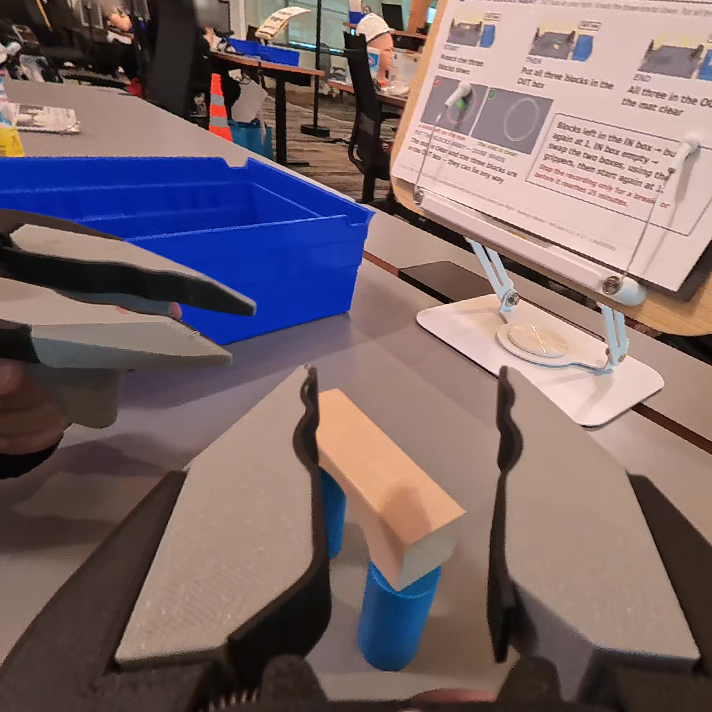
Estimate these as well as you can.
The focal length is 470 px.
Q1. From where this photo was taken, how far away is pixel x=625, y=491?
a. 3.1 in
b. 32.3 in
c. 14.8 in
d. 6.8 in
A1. a

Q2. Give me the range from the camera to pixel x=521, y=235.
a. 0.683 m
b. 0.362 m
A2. b

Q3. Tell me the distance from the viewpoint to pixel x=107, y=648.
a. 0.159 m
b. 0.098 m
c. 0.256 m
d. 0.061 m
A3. d

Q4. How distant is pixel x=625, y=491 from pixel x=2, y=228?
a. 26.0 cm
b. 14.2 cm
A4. a

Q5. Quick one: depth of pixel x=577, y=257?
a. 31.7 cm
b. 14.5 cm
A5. a

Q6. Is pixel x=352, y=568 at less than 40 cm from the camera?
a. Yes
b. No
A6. a

